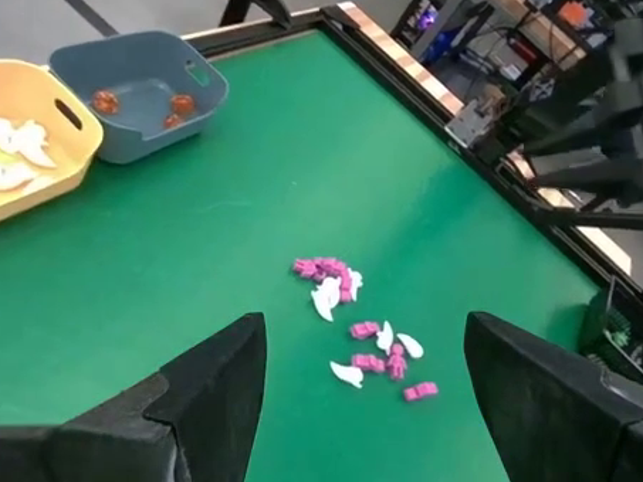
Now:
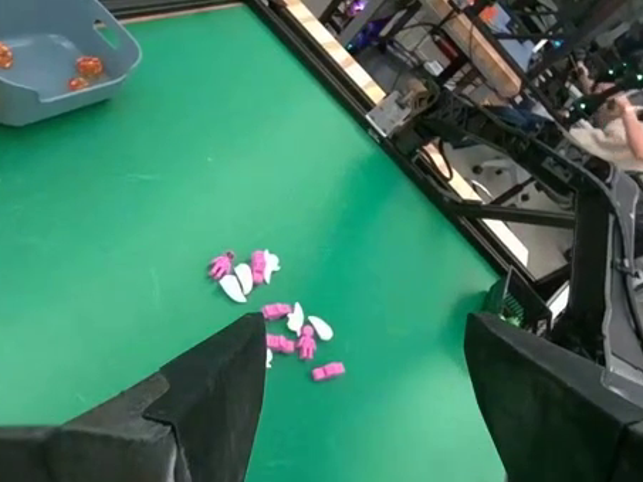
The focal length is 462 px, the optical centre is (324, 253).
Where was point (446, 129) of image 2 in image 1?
[529, 135]
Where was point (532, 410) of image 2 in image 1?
on the gripper
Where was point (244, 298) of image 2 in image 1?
[331, 316]
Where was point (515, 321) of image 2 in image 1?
[622, 336]
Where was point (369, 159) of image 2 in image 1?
[451, 172]
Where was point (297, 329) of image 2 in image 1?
[386, 348]
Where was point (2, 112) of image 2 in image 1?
[111, 153]
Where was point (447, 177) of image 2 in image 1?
[535, 186]
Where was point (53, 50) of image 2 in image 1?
[152, 92]
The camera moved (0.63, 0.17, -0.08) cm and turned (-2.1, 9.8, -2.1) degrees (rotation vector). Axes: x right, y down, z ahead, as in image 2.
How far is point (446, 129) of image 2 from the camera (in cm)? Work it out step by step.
Same point in image 1: (529, 135)
Lens distortion: small
Without the rotation = (529, 135) rotated by (2.1, -9.8, 2.1) degrees = (446, 130)
Shift in y = 130 - 129 = 1 px, too small to triangulate
Estimated depth ~ 69.2 cm
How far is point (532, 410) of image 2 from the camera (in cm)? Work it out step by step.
Same point in image 1: it moves with the camera, so can't triangulate
Estimated depth ~ 7.7 cm
